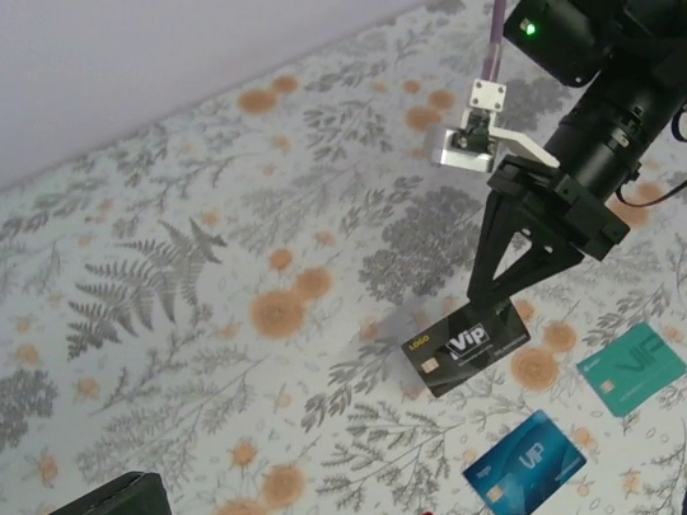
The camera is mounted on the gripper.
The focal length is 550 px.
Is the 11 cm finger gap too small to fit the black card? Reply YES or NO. NO
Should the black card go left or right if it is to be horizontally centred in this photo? left
